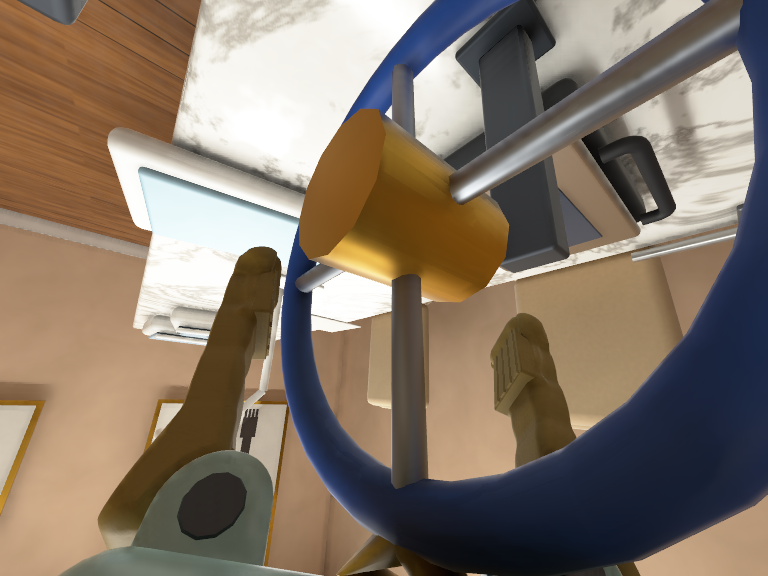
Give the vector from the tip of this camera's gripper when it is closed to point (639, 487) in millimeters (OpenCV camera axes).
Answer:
(30, 18, -95)

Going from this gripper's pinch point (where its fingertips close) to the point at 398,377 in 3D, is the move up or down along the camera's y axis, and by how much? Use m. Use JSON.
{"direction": "down", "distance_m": 0.017}

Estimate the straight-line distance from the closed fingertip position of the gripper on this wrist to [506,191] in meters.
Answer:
0.117

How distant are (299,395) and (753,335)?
0.126m

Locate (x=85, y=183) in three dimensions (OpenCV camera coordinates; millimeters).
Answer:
(-1645, -576, 1633)

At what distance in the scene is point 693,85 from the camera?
263 millimetres

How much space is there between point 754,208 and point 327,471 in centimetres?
11.1

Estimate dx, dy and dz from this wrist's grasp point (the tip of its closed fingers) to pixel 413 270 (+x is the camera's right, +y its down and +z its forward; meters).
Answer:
(0.005, -0.014, -0.041)

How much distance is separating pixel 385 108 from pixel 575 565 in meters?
0.174

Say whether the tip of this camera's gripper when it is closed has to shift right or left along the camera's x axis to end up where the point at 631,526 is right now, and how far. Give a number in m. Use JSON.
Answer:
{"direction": "right", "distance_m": 0.030}

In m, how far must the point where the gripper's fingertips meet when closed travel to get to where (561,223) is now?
0.115

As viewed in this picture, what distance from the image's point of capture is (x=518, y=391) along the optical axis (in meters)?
0.105

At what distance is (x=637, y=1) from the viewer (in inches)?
8.27

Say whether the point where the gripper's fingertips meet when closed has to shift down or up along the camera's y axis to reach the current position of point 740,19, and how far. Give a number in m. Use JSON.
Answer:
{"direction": "up", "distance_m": 0.052}

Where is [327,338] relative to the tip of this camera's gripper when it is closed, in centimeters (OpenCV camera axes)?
(-62.2, 54.4, 310.7)

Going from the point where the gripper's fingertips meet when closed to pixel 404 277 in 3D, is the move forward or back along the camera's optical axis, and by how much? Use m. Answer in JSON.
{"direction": "back", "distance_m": 0.040}

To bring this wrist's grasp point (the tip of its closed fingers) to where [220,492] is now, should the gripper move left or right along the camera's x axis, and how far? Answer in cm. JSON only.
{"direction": "left", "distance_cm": 3.1}

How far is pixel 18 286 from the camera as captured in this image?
6.214 feet

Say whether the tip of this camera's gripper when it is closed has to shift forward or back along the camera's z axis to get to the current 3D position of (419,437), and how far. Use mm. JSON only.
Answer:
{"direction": "back", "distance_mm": 57}

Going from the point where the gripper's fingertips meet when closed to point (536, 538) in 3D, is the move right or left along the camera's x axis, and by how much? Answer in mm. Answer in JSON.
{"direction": "right", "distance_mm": 20}
